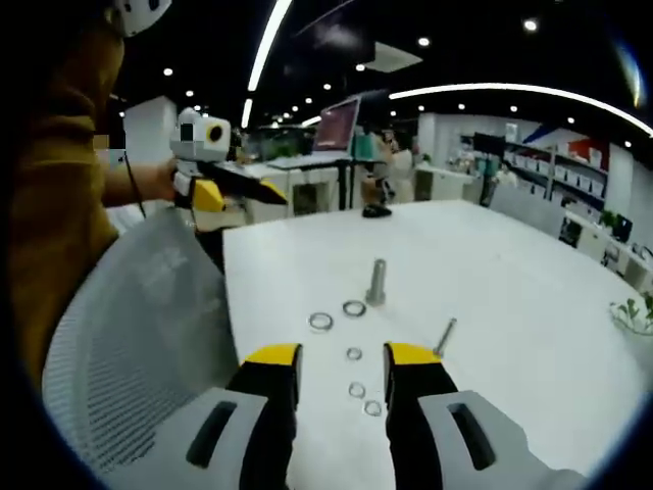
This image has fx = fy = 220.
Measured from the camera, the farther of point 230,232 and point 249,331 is point 230,232.
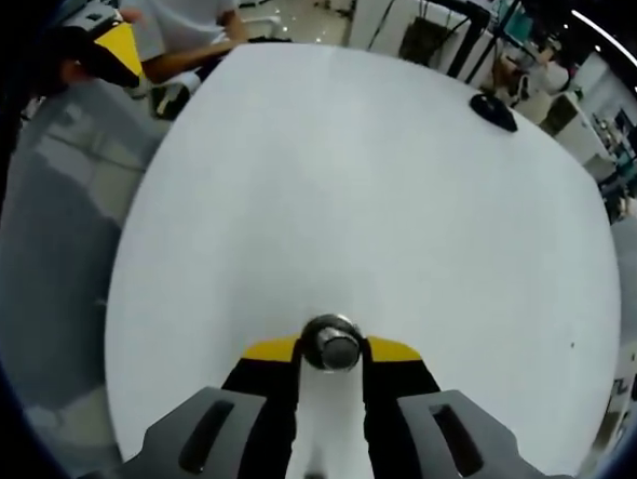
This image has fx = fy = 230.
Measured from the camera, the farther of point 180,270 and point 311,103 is point 311,103.
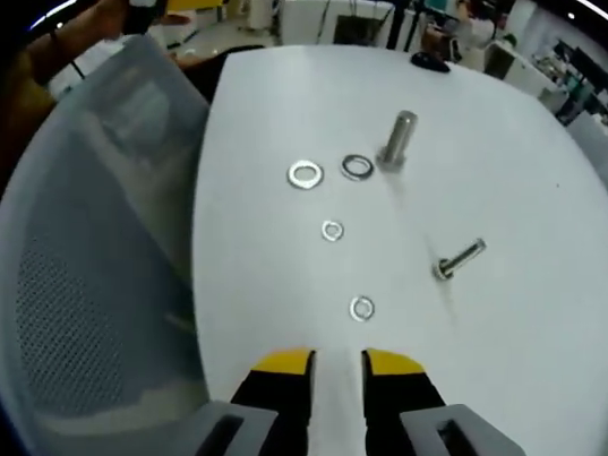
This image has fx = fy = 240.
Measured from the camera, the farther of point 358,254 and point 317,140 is point 317,140.
